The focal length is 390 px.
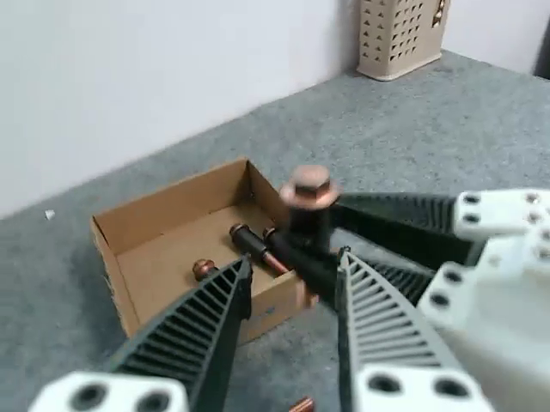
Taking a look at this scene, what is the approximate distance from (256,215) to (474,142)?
27.7 cm

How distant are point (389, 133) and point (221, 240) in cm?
25.9

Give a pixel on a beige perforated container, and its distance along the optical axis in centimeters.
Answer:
(400, 34), 55.9 centimeters

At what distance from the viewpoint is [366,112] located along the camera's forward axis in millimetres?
528

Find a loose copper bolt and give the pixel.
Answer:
[301,403]

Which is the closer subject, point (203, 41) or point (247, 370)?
point (247, 370)

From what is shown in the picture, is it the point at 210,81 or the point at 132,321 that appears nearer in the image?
the point at 132,321

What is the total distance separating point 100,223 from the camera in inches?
13.36

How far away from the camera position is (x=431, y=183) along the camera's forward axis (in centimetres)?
41.3

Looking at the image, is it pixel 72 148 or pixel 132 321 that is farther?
pixel 72 148

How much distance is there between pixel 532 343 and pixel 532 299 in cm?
1.2

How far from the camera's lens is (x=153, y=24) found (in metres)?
0.418

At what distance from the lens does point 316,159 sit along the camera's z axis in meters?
0.458

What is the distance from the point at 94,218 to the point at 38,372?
0.124 m

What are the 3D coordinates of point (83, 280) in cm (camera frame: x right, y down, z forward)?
(-17.1, 6.8, 34.9)

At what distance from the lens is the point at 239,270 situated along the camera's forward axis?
0.129 m

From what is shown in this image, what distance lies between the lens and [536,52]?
3.463 ft

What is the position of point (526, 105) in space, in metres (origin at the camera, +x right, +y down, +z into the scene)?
(0.335, -0.132, 0.517)

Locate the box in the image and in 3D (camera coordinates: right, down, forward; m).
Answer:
(146, 227), at (-0.121, 0.022, 0.366)

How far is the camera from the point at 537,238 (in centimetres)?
11.2
